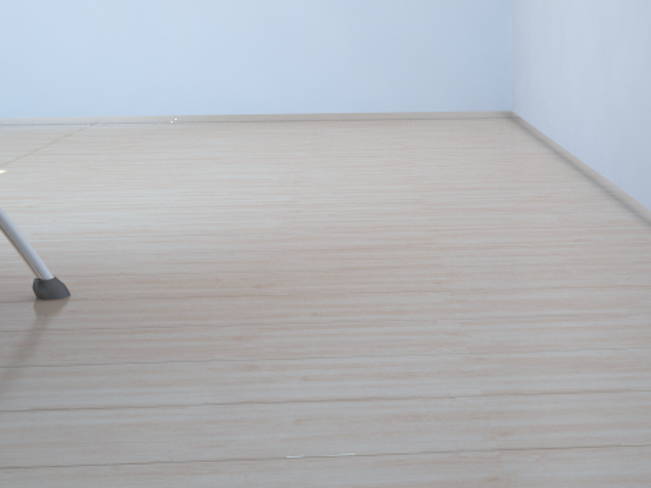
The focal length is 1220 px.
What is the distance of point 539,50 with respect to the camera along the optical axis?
563 centimetres

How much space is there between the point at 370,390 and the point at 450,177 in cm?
254

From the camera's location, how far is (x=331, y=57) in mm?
6773

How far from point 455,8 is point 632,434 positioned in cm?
513

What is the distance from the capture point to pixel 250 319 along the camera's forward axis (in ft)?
8.50

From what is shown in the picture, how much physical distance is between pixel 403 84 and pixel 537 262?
12.7 feet

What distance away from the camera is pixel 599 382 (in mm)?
2085

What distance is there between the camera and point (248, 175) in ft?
15.5

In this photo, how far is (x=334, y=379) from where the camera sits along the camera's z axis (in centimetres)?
216

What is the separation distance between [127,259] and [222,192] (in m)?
1.12

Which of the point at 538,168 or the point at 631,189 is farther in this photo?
the point at 538,168

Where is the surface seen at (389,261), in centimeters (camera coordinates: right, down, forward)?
(16, 4, 311)

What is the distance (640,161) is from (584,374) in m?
1.63

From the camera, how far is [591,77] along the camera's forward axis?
4.37m

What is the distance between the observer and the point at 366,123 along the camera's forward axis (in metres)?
6.64

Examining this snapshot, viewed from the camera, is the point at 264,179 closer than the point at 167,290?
No

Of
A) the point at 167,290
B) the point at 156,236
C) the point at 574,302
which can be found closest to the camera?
the point at 574,302

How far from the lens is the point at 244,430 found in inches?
75.8

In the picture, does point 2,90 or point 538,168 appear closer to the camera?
point 538,168

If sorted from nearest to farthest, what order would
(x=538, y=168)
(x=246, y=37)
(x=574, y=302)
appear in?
(x=574, y=302) → (x=538, y=168) → (x=246, y=37)

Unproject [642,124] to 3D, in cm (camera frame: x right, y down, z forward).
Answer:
(95, -35, 358)

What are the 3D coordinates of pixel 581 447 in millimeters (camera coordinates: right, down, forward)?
(375, 299, 1792)

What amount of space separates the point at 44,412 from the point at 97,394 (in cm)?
11
